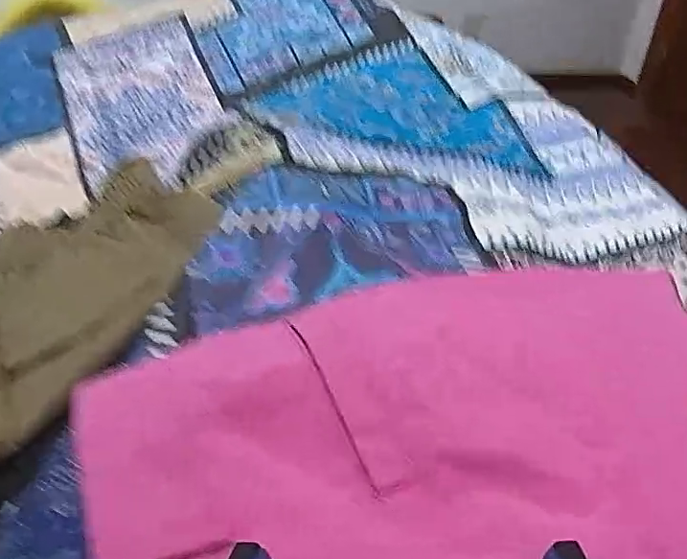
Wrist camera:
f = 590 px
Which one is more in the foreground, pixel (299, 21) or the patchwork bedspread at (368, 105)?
the patchwork bedspread at (368, 105)
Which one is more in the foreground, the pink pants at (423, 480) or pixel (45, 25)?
the pink pants at (423, 480)
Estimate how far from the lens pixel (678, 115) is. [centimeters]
203.3 cm
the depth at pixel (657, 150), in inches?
73.8 in
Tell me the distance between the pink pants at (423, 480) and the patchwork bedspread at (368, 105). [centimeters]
37.2 cm
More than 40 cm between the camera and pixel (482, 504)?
nope
